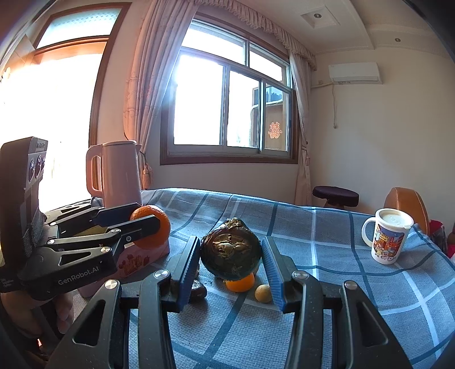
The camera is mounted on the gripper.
Prompt: Which way would a fan aimed from the dark wrinkled fruit located at x=231, y=251 at the small orange located at x=152, y=241 push the air, right or left as seen by the camera?
Response: left

Prompt: If the picture were gradually cropped from its right side, which of the pink kettle or the dark wrinkled fruit located at x=231, y=251 would survive longer?
Response: the pink kettle

Prompt: With the camera held level facing south, which way from centre lies the pink kettle, east or west?
Response: east

Prompt: Should someone behind the camera, looking the same way, grab the small orange located at x=152, y=241 with their left or right hand to avoid reaching across their body?
Response: left

Prompt: If a sonar at the camera pinged, whose echo would come back first, the pink kettle or the small orange located at x=152, y=241?
Response: the small orange

